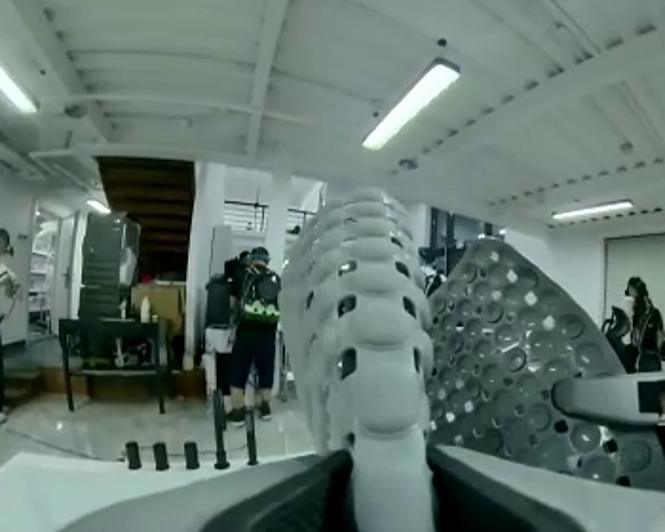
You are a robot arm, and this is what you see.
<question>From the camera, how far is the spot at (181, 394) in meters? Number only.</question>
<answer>2.86</answer>
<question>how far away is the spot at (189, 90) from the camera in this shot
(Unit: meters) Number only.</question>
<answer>2.42</answer>
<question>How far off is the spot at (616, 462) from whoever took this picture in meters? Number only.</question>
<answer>0.10</answer>
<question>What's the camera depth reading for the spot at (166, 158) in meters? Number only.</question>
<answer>3.29</answer>
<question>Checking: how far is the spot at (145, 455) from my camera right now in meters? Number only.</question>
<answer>1.65</answer>
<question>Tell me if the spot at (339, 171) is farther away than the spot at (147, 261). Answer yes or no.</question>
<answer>No</answer>
